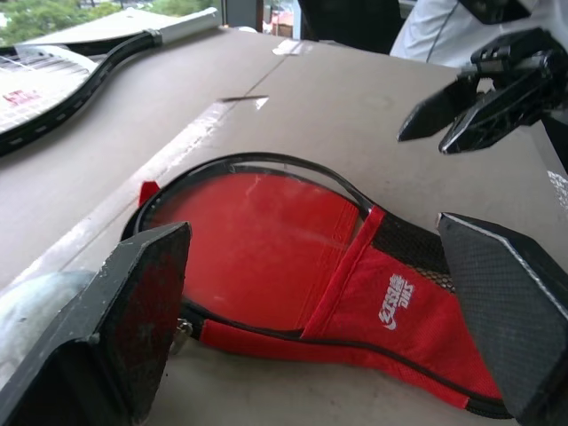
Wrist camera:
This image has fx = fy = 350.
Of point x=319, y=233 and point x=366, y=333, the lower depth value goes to point x=366, y=333.
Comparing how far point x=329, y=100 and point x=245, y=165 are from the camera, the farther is point x=329, y=100.
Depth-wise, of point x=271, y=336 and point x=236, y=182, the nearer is point x=271, y=336.
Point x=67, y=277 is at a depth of 14.3cm.
